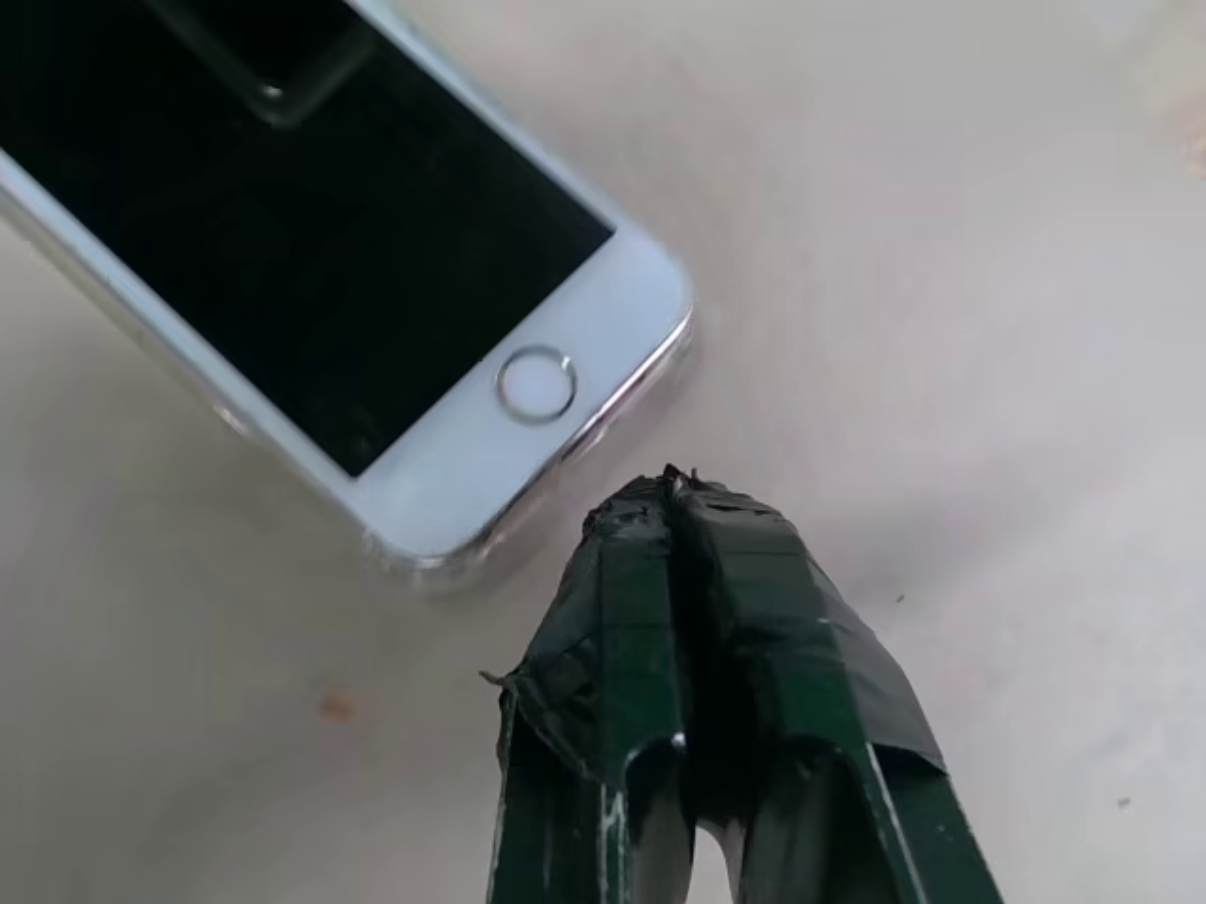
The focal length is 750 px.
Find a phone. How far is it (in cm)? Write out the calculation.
Location: (417, 309)
Edges: (175, 366), (444, 61)
Apparent span = √((444 - 175)² + (366 - 61)²) = 407 px
Real span ≈ 5.9 cm
Depth = focal length · real span / apparent span = 750 · 5.9 / 407 = 10.9 cm
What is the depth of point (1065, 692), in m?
0.118
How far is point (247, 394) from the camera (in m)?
0.095
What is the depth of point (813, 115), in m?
0.137
